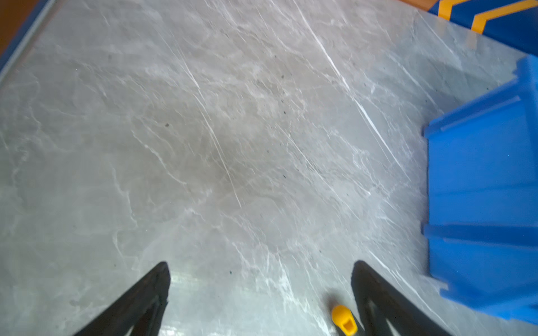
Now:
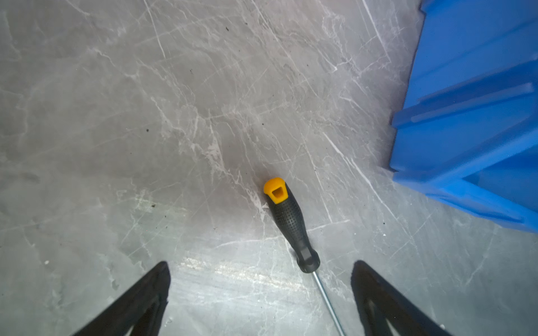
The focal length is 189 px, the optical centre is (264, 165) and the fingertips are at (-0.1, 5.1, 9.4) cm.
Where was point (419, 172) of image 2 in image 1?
[467, 298]
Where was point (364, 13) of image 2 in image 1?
[382, 146]
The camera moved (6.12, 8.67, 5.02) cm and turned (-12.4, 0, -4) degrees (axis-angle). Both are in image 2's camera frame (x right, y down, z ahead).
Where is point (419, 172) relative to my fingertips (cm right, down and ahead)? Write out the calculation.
In image 1: (467, 298)
Lens distortion: small, but non-square pixels can throw off triangulation
Estimated depth ~ 15.9 cm
Right of the camera = (x - centre x) * depth / focal length = (419 - 264) * 15.9 / 189 = 13.0 cm
Down from the camera = (y - centre y) * depth / focal length = (172 - 165) * 15.9 / 189 = 0.6 cm
From the fingertips = (right, down, depth) - fingertips = (13.0, 0.6, 15.9) - (-0.1, 5.1, 9.4) = (13.1, -4.5, 6.5) cm
Is that point where the fingertips would close? no
